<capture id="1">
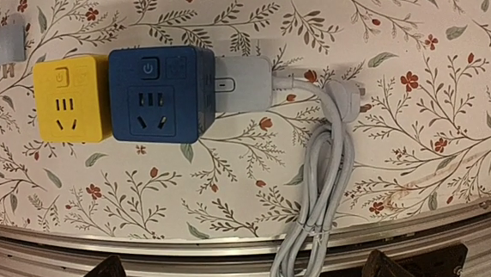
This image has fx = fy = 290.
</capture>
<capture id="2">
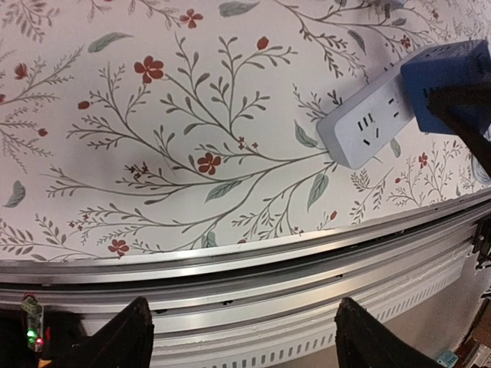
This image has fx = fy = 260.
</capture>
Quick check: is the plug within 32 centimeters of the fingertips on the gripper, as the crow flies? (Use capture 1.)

yes

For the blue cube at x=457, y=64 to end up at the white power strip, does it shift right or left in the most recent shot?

left

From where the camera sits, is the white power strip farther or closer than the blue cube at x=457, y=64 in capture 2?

farther

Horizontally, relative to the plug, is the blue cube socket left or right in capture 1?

left

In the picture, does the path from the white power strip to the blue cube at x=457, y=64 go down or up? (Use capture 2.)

up

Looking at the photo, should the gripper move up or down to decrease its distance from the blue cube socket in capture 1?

up

